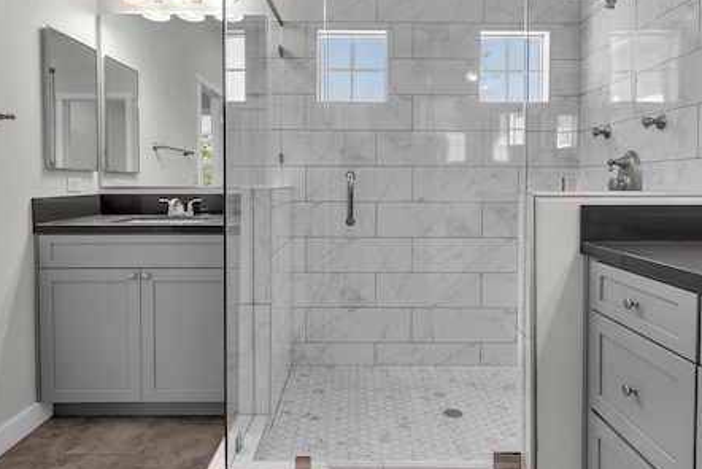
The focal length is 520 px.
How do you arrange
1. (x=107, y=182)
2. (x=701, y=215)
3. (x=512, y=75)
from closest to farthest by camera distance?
(x=701, y=215)
(x=512, y=75)
(x=107, y=182)

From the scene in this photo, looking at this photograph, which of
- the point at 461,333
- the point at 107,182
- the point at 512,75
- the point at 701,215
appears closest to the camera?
the point at 701,215

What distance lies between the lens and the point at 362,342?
2.51 meters

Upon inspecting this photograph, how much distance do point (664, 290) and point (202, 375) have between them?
2.00 metres

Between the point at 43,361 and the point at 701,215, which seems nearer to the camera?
the point at 701,215

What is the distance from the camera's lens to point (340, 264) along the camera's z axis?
237 cm

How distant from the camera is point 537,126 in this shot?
6.68ft

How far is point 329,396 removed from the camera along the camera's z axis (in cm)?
243

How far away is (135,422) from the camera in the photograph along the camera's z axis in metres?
2.56

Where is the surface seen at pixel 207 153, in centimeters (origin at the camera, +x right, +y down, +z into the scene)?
(-82, -46, 291)

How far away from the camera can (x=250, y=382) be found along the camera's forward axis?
2.15m

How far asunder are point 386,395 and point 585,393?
0.93 meters

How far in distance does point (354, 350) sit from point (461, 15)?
161 centimetres

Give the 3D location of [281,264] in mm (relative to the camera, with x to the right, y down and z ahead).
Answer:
(-304, 128, 2294)

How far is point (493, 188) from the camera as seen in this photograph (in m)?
2.21

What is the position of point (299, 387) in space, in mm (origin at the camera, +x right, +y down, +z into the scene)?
(-241, 703, 2474)

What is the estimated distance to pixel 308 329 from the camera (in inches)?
99.1

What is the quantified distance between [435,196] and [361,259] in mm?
437

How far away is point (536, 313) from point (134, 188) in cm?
231

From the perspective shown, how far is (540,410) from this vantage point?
1826mm

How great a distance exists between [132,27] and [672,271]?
2910 mm

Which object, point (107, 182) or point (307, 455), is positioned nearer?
point (307, 455)

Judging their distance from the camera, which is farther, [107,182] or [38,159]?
[107,182]
